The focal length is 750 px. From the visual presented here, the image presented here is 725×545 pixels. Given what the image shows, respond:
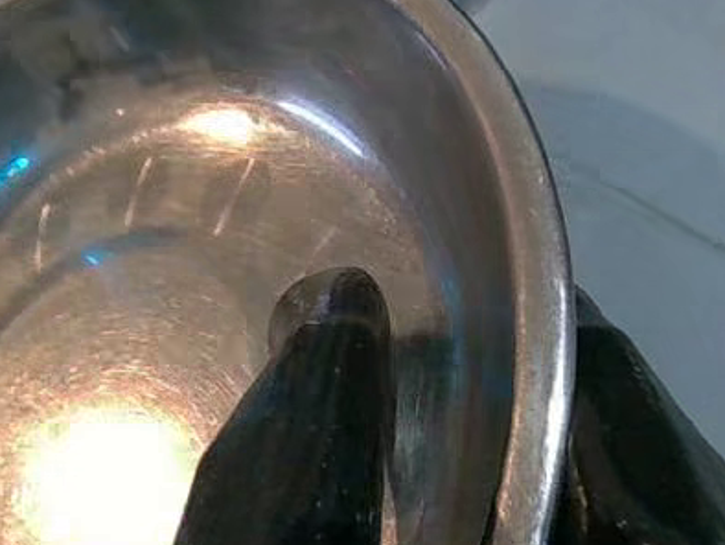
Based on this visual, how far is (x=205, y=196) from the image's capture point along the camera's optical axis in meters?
0.147

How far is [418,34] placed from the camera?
97 millimetres

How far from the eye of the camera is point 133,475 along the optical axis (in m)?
0.126

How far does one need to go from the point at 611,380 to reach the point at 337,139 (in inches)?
3.02

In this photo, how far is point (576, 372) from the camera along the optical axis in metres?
0.070

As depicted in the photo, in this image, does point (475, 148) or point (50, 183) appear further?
point (50, 183)

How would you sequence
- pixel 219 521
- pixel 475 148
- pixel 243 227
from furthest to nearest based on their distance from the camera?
pixel 243 227 > pixel 475 148 > pixel 219 521

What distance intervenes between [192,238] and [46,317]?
36mm

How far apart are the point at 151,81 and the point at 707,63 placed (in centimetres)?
10.9

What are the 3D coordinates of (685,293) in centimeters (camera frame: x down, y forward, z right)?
(0.3, 11.7, 5.1)

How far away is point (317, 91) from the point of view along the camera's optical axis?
13.1 cm

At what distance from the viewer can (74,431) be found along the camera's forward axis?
0.134 meters

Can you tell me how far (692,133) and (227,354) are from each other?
91mm

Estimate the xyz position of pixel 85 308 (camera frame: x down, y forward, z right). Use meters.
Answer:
(0.007, 0.148, -0.055)

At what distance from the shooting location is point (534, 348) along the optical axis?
0.067 metres

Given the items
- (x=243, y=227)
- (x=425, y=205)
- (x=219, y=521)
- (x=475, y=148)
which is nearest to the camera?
(x=219, y=521)

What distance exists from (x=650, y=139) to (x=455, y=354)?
0.063 m

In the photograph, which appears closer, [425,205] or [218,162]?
[425,205]

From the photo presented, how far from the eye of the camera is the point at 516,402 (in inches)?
2.60

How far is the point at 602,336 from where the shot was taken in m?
0.074

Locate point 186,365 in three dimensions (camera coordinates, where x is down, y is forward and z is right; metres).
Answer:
(0.016, 0.131, -0.031)

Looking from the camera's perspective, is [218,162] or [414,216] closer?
[414,216]
